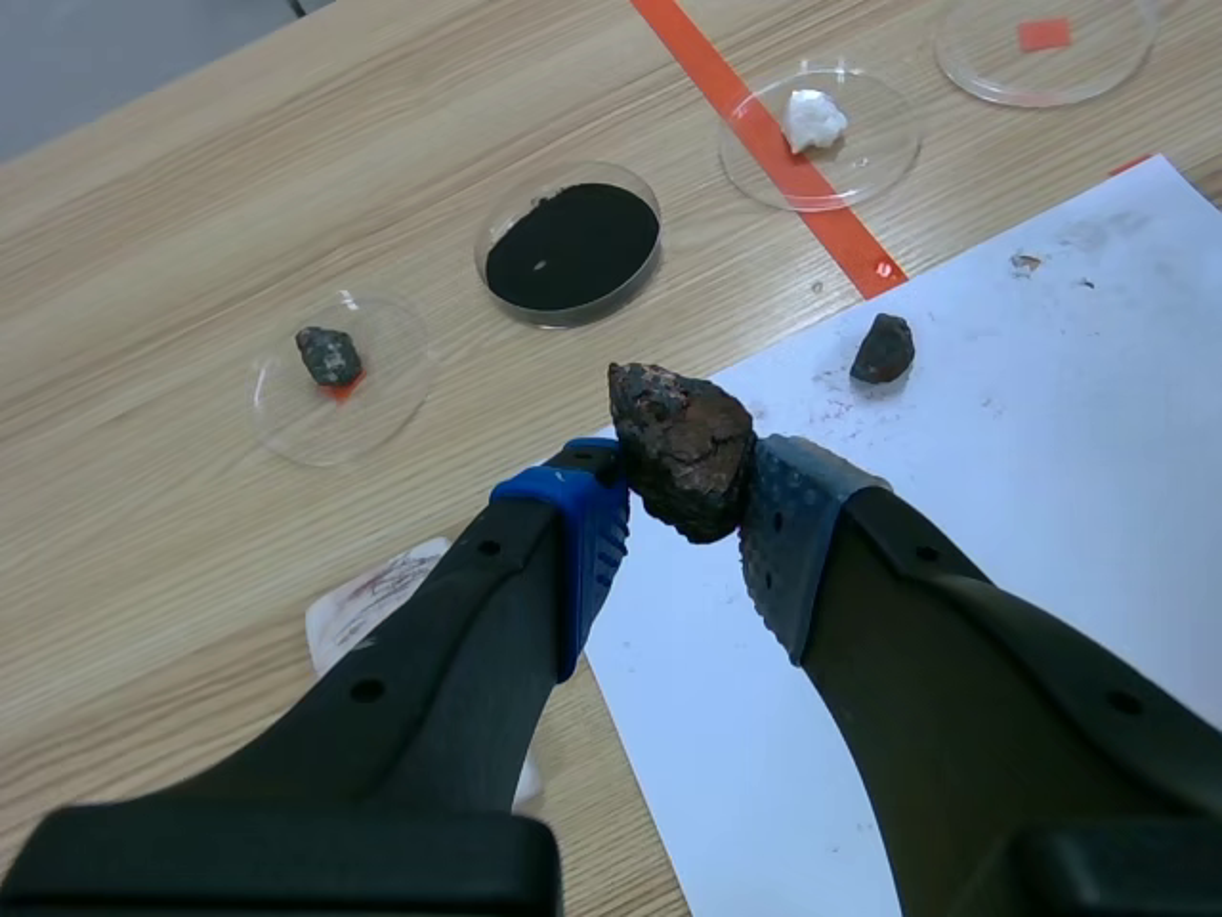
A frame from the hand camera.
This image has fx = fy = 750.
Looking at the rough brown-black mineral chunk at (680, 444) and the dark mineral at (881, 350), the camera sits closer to the rough brown-black mineral chunk.
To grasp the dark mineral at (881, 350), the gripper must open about 20mm.
